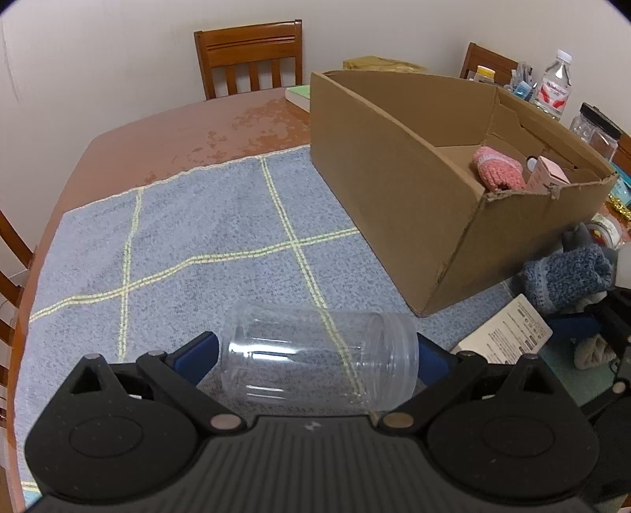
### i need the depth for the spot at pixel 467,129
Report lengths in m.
0.343 m

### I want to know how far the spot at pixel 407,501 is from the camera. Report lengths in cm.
3.5 cm

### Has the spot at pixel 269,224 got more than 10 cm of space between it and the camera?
yes

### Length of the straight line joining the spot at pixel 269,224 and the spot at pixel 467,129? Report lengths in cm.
31.7 cm

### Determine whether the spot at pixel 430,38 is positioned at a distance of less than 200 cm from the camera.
yes

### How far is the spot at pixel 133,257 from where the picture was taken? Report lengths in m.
0.218 m

